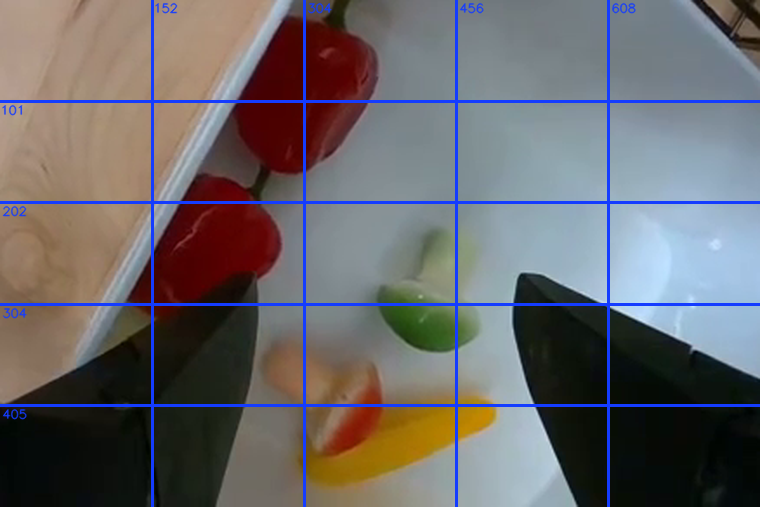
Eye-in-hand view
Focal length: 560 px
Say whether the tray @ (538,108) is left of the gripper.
Nope.
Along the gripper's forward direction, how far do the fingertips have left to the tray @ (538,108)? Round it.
3 inches.
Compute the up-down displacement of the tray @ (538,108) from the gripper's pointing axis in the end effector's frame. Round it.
1 inch up.
